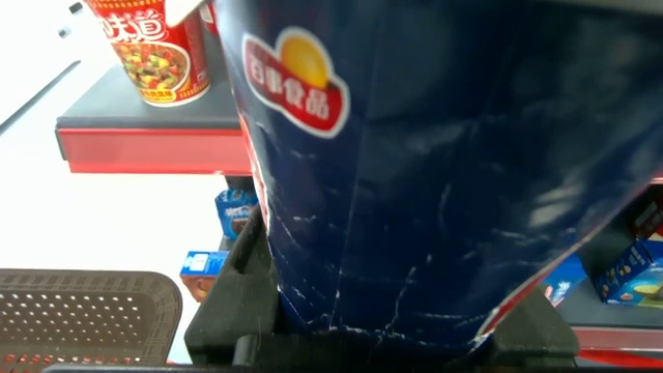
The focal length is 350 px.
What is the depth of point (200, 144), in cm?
28.3
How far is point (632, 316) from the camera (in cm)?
59.7
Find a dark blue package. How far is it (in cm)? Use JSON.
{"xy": [235, 201], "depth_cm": 62.3}
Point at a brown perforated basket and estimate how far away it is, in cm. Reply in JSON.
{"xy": [84, 317], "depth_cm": 25.7}
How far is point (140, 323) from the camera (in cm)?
26.1
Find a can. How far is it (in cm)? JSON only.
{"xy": [160, 51], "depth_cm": 26.4}
